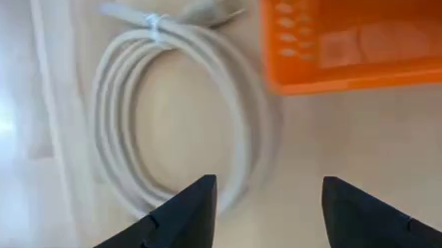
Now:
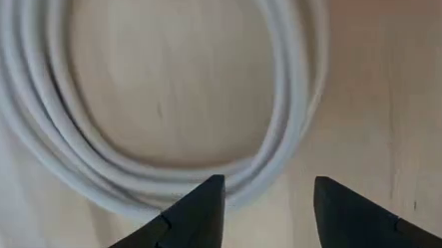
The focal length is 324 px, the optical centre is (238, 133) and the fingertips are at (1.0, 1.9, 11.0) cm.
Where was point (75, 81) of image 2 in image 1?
[133, 134]
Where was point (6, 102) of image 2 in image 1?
[95, 148]
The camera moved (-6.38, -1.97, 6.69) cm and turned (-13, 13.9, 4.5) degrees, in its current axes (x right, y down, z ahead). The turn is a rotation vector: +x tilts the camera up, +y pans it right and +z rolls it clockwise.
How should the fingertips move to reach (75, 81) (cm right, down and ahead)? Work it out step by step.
Match in image 1: (133, 134)
Lens distortion: small
Corrected for the turn = (133, 134) rotated by (13, -13.9, -4.5) degrees = (30, 67)
Parallax in x = 30 - 75 = -45 px
Pixels from centre = 30 - 238 = -208 px
Depth = (focal length * move right - pixels from centre * move ahead) / parallax = (324 * (-6.38) - (-208) * 6.69) / (-45) = (-2067.12 - (-1391.52)) / (-45) = -675.6 / (-45) = 15.0 cm
Right of the camera = (x - centre x) * depth / focal length = (75 - 238) * 15.0 / 324 = -7.5 cm
Down from the camera = (y - centre y) * depth / focal length = (81 - 133) * 15.0 / 324 = -2.4 cm
From the fingertips = (right, down, depth) - fingertips = (-7.5, -2.4, 15.0) - (1.0, 1.9, 11.0) = (-8.5, -4.3, 4.0) cm
Between the fingers? no
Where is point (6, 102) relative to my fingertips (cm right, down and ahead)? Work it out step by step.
Match in image 1: (95, 148)
Lens distortion: small
Corrected for the turn = (95, 148) rotated by (13, -13.9, -4.5) degrees = (-16, 87)
Parallax in x = -16 - 6 = -22 px
Pixels from centre = -16 - 238 = -254 px
Depth = (focal length * move right - pixels from centre * move ahead) / parallax = (324 * (-6.38) - (-254) * 6.69) / (-22) = (-2067.12 - (-1699.26)) / (-22) = -367.86 / (-22) = 16.7 cm
Right of the camera ≈ -12.1 cm
Down from the camera ≈ -1.7 cm
From the fingertips = (right, down, depth) - fingertips = (-12.1, -1.7, 16.7) - (1.0, 1.9, 11.0) = (-13.1, -3.6, 5.7) cm
Between the fingers? no
